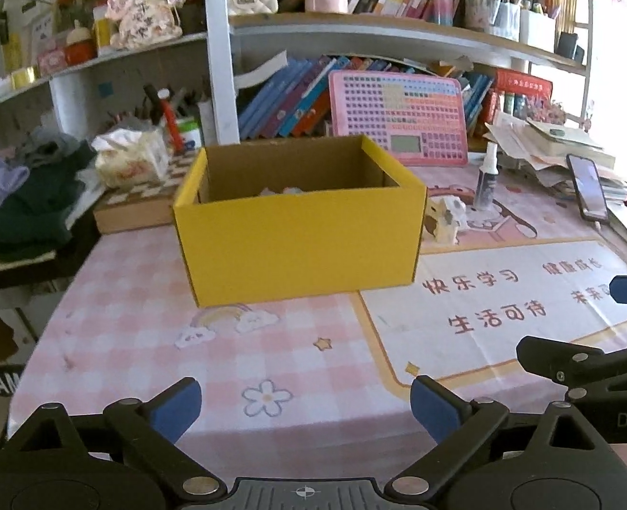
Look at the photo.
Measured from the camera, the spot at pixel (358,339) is 325 mm away.
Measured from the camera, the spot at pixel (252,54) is 850 mm away.
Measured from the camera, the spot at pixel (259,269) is 349 mm away.
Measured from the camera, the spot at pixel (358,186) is 541 mm away.
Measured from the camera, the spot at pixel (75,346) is 313 mm away.
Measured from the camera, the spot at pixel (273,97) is 750 mm away.
